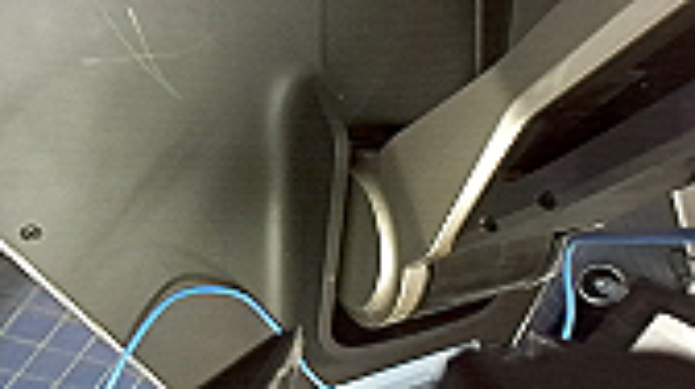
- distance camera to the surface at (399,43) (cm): 32
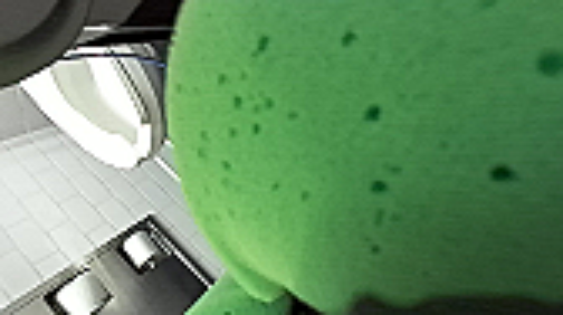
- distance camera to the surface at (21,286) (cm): 87
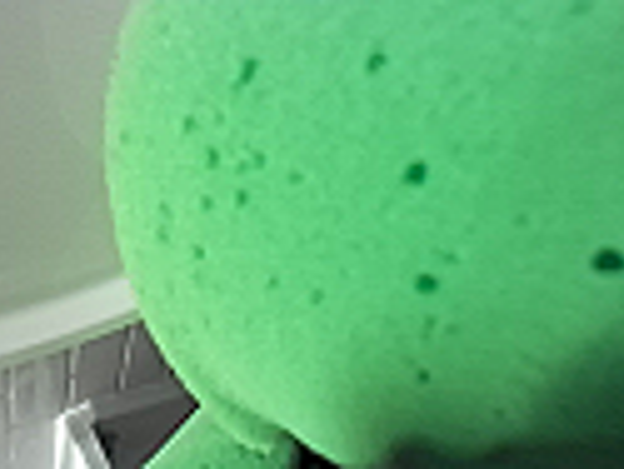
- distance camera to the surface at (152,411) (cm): 75
